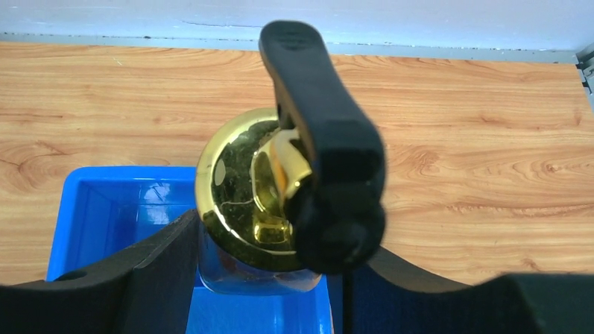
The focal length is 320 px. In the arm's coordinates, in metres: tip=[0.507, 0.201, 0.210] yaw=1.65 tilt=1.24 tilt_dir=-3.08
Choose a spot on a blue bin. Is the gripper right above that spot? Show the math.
Blue bin: pixel (121, 200)
Spot straight below the gripper: (262, 219)
Gap right in the picture: about -0.128 m
Gap up in the picture: about 0.050 m
Picture right, in the arm's axes = (cos(yaw), sin(yaw)) = (cos(1.65), sin(1.65)) = (-0.079, 0.997)
Picture up, in the arm's axes = (-sin(yaw), cos(yaw)) = (-0.997, -0.079)
Move = gap right * picture right + gap up * picture up = -0.128 * (-0.079, 0.997) + 0.050 * (-0.997, -0.079) = (-0.040, -0.132) m
Goal = tip + move = (0.507, 0.201) + (-0.040, -0.132) = (0.467, 0.069) m
Distance to move = sqrt((-0.040)^2 + (-0.132)^2) = 0.138 m
Lined up (within 0.02 m)? 0.138 >= 0.02, so no
